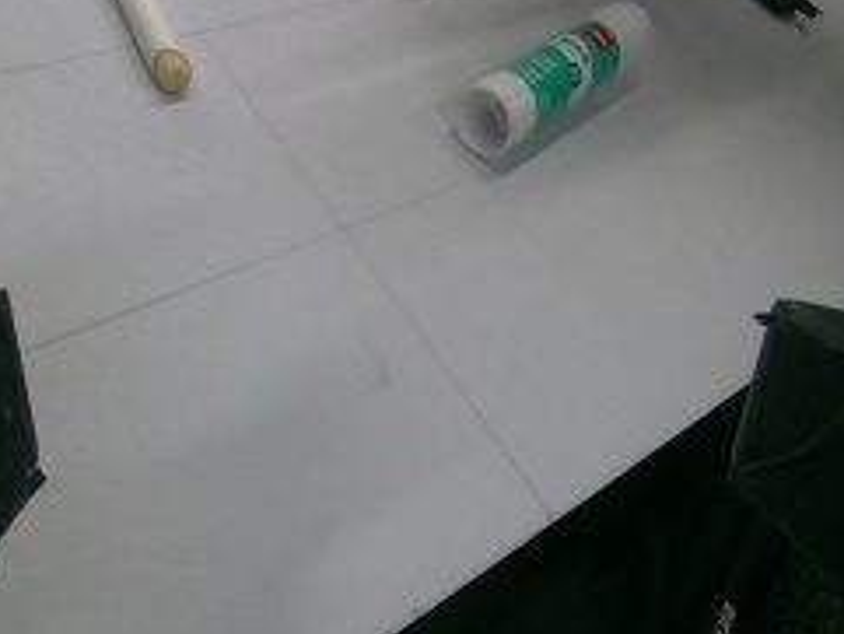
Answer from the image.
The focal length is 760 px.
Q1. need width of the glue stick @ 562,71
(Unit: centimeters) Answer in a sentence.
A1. The real width of the glue stick @ 562,71 is roughly 2.2 centimeters.

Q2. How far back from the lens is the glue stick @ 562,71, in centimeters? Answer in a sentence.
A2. From where the picture was taken, the glue stick @ 562,71 is about 26.4 centimeters away.

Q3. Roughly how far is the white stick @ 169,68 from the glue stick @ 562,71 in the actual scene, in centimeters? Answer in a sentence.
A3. In the real scene, the white stick @ 169,68 and the glue stick @ 562,71 are separated by 13.4 centimeters, point to point.

